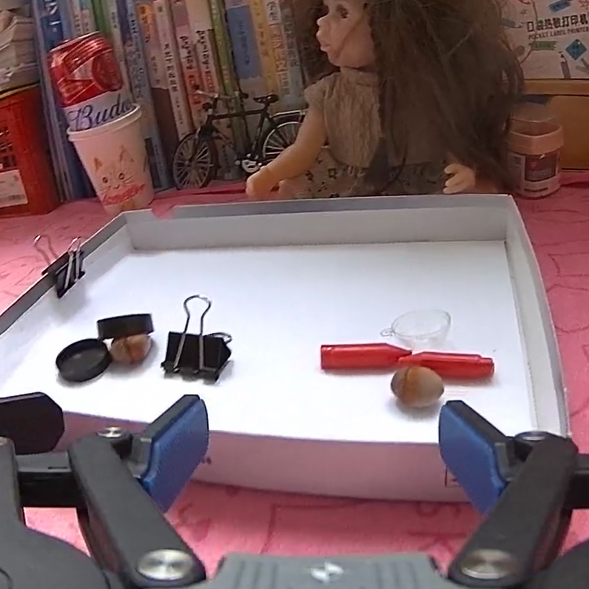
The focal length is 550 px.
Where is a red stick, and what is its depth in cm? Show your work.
Position in the image: (405, 359)
Edge pixels: (319, 355), (494, 366)
Size in the image = sqrt((494 - 319)^2 + (366 - 355)^2) = 175 px
Physical size ≈ 8.6 cm
Distance from the camera = focal length * physical size / size in the image = 550 * 8.6 / 175 = 27.0 cm
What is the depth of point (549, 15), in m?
0.42
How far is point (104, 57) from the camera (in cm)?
46.7
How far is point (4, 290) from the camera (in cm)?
40.8
